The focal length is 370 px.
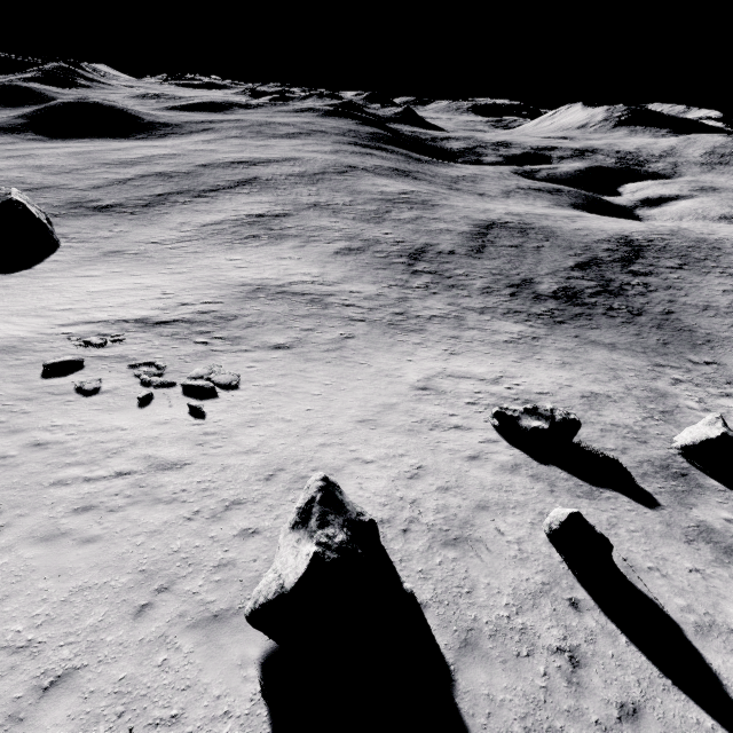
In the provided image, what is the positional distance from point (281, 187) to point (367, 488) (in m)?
64.7

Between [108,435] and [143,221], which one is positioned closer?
[108,435]

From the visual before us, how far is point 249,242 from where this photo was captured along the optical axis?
1619 inches

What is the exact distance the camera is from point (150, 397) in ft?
45.4

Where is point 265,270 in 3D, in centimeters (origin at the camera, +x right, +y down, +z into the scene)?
(-886, -836, 3203)

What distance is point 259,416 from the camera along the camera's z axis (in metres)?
13.7

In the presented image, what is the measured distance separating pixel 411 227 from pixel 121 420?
144 ft

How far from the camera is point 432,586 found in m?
8.25

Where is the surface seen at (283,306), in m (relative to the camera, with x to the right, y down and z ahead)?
(-5.66, -4.10, 25.00)

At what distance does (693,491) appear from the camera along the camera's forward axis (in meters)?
14.2

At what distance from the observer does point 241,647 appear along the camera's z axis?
21.7 ft

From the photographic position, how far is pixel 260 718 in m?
5.79

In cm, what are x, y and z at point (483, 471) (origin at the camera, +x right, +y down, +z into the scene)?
(409, 365, 1277)

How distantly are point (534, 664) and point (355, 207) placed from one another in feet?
184

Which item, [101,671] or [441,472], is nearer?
[101,671]

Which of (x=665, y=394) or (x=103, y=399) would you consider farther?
(x=665, y=394)

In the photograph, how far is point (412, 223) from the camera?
49.8m

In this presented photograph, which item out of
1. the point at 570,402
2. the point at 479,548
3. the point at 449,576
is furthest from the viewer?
the point at 570,402

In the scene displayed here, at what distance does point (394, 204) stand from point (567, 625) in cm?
5816

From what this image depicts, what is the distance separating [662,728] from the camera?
258 inches

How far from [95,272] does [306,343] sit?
894 inches

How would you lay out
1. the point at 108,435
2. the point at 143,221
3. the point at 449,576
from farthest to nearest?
1. the point at 143,221
2. the point at 108,435
3. the point at 449,576

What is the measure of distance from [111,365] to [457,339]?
19739 mm
